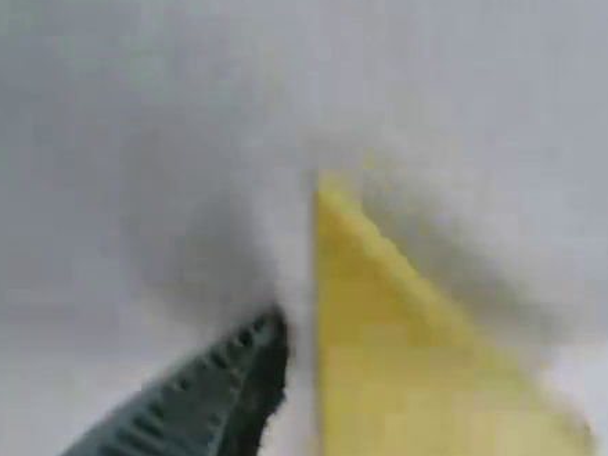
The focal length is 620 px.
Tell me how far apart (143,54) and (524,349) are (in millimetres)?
87

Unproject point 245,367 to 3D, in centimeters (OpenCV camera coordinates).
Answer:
(-0.9, 2.3, 10.3)

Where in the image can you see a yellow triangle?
[410,392]

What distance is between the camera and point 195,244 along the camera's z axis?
109 mm

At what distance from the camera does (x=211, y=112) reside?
9.8 centimetres

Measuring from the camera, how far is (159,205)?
0.106 metres

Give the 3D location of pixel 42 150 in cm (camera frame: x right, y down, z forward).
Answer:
(-4.2, -1.2, 10.1)

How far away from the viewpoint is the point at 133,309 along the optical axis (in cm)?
11.5

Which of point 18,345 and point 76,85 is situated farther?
point 18,345

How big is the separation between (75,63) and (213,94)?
21 mm

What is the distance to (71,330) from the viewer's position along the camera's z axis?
0.384 feet

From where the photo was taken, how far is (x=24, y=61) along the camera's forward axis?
0.310 ft

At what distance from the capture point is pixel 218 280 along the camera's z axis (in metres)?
0.113

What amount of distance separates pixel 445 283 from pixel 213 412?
47mm

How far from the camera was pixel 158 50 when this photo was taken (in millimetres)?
94

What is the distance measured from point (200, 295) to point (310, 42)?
49 millimetres

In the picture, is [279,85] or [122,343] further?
[122,343]
